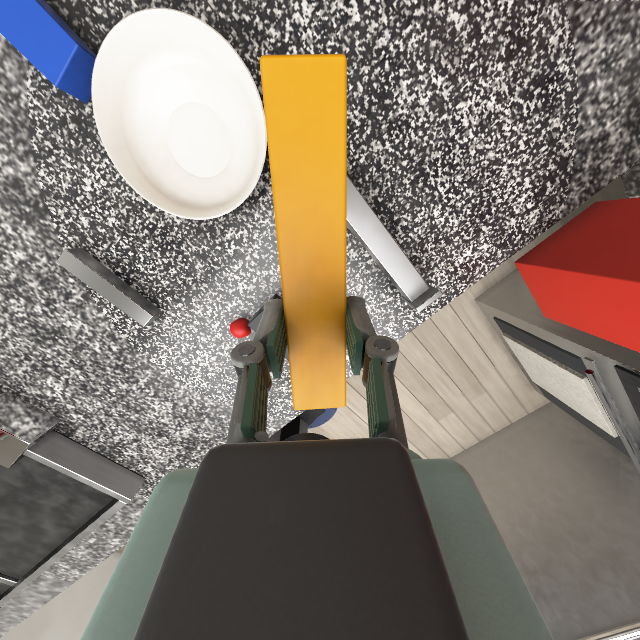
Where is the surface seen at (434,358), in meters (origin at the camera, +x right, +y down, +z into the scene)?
(0.786, 0.264, 1.543)

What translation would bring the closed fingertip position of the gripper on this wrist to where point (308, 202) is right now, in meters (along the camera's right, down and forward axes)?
(-0.003, -0.061, -0.027)

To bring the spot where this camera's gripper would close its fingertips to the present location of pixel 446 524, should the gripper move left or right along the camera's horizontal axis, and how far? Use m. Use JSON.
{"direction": "right", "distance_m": 0.026}

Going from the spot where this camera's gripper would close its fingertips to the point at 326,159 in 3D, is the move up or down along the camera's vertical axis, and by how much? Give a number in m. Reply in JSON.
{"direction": "up", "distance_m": 0.078}

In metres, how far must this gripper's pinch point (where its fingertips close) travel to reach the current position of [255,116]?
0.310

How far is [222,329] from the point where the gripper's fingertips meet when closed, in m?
0.338

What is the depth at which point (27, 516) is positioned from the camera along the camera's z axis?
586 mm

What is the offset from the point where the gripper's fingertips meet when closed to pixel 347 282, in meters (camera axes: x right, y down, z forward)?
(0.051, -0.070, 0.259)

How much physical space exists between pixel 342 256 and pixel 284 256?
0.100 ft

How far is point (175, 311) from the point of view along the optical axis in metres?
0.406

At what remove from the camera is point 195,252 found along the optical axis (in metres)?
0.370

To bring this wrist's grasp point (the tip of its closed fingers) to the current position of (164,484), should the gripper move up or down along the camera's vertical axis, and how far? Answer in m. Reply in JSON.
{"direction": "down", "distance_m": 0.031}

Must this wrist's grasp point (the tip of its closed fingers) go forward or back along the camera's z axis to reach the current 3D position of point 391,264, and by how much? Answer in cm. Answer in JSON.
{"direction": "forward", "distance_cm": 20.5}

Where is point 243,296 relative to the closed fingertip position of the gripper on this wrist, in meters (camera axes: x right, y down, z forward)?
(-0.133, -0.046, 0.263)

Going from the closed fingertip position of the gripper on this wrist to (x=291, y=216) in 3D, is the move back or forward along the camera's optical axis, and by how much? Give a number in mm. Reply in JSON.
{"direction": "back", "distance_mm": 26}

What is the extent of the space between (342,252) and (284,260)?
0.031 m

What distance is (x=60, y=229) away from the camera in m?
0.351

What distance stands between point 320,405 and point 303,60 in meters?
0.173

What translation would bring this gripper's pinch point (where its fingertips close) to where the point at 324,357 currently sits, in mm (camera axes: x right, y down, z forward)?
(5, 19, 2)

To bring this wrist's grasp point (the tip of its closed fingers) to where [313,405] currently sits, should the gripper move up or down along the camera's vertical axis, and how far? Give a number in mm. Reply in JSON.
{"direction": "down", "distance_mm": 53}
